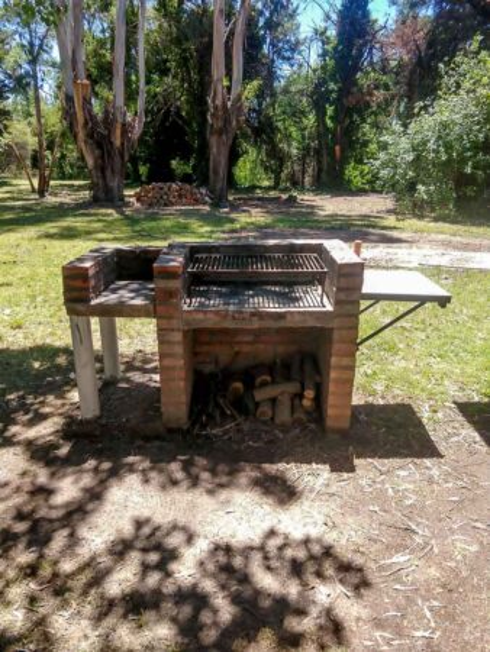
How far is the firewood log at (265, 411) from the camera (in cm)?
362.3
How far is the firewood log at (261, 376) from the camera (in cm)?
379.7
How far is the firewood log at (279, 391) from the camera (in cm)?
367.2
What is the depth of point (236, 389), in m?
3.795
